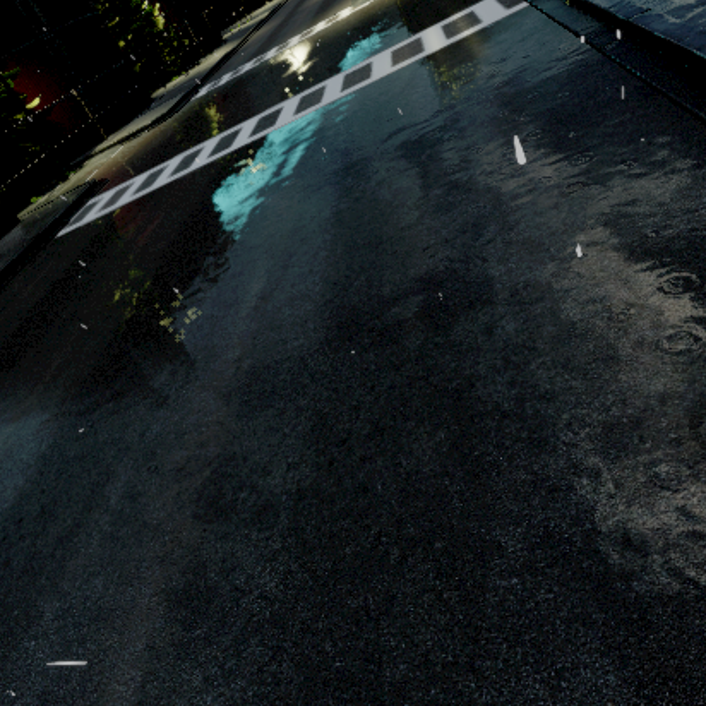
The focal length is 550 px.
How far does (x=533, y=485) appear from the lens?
355 centimetres

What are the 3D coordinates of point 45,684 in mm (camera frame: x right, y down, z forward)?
(-2251, 2416, 3899)

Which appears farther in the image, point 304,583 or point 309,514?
point 309,514

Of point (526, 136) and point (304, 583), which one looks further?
point (526, 136)

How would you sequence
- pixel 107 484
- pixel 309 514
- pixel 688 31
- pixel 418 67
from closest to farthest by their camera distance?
pixel 309 514 < pixel 107 484 < pixel 688 31 < pixel 418 67

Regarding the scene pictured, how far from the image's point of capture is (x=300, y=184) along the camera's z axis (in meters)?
9.84

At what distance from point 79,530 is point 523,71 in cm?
932

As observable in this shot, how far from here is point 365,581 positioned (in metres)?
3.51

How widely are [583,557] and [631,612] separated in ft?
1.11

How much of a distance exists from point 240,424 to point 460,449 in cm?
224

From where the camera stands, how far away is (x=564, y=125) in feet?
23.2

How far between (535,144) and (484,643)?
599cm

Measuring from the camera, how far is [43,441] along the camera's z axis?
668 cm

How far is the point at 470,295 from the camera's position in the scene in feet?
17.3

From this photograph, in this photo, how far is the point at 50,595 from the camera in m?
4.56

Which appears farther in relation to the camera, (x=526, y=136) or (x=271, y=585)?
(x=526, y=136)

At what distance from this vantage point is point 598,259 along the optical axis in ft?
16.0

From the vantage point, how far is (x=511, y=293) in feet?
16.5

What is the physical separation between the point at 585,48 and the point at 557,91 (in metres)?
1.48

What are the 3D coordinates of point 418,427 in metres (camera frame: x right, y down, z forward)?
(0.49, 0.57, 4.29)

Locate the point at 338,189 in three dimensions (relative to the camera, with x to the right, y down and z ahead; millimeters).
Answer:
(-259, -2665, 8828)

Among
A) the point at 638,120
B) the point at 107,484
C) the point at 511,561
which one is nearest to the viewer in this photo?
the point at 511,561

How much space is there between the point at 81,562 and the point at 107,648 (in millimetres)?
1042
